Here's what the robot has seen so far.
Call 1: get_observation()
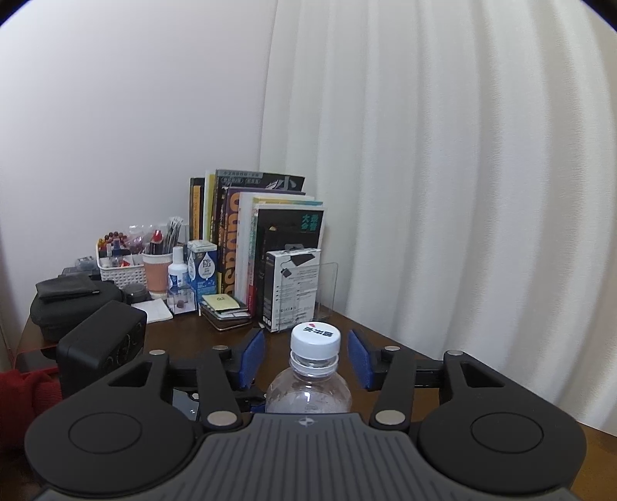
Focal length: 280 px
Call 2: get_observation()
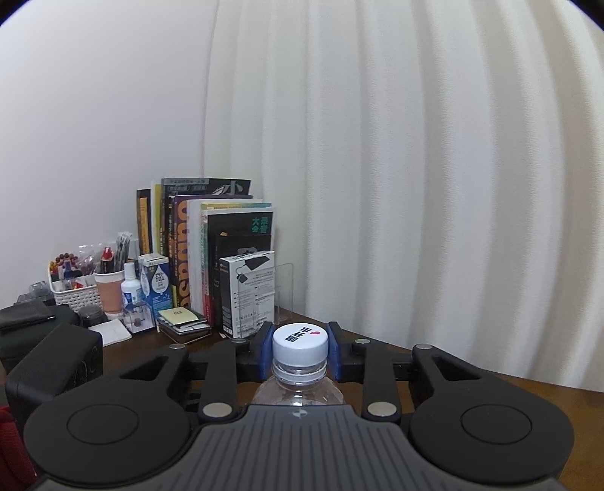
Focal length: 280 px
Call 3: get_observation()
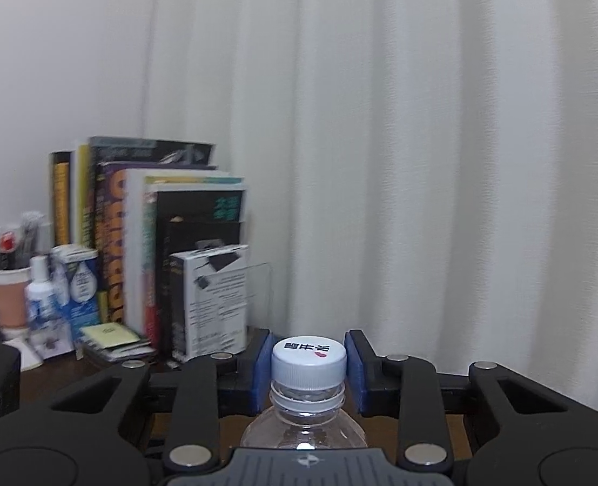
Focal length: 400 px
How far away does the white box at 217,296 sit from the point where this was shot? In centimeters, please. 47.3 centimetres.
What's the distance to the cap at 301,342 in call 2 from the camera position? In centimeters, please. 11.4 centimetres.
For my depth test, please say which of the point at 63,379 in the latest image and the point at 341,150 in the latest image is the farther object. The point at 341,150 in the latest image.
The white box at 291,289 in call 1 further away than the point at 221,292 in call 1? Nope.
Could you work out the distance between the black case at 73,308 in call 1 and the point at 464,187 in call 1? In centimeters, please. 69.5 centimetres.
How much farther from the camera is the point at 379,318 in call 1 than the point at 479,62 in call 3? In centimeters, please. 15.0 centimetres.
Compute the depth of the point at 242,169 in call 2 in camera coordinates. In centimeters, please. 67.1 centimetres.
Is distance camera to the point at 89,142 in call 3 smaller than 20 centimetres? Nope.
